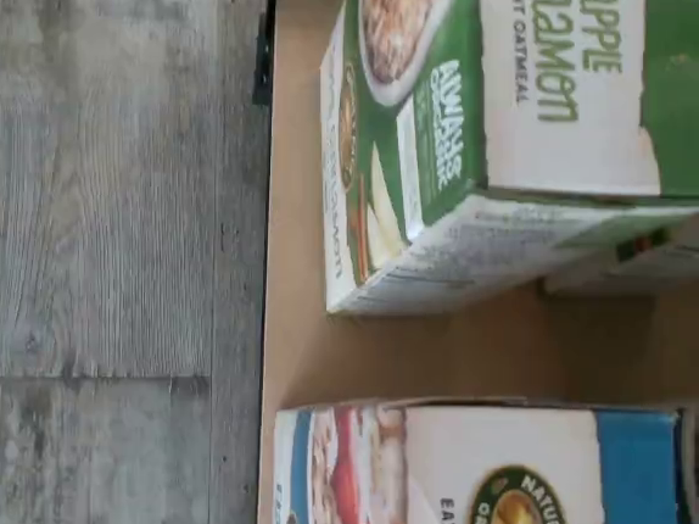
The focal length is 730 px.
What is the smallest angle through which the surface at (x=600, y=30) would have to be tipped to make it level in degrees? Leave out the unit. 5
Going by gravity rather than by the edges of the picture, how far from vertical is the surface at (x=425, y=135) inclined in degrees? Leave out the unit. 2
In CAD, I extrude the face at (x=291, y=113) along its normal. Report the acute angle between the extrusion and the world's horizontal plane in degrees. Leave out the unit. 80
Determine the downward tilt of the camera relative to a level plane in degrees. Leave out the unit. 74
